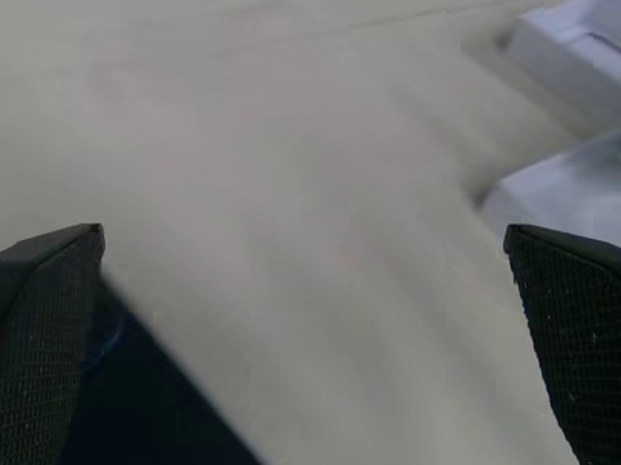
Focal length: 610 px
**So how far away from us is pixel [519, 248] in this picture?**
Pixel [519, 248] sits about 101 millimeters away.

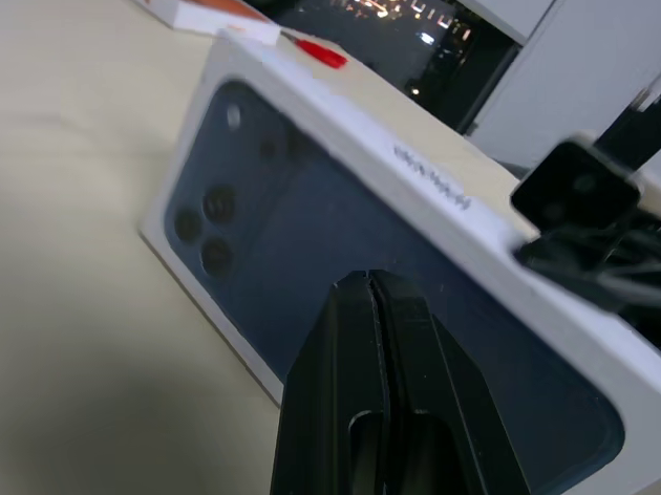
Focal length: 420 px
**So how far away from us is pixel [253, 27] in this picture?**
Pixel [253, 27] sits about 532 millimeters away.

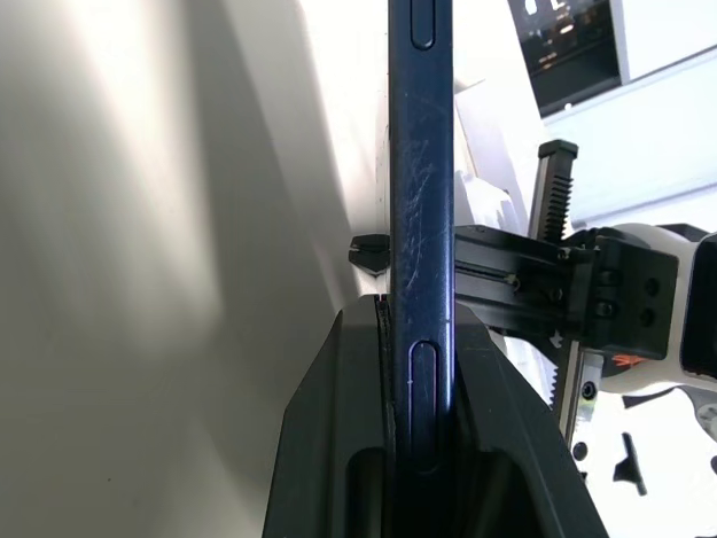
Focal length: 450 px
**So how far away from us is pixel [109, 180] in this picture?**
Pixel [109, 180] sits about 85 millimeters away.

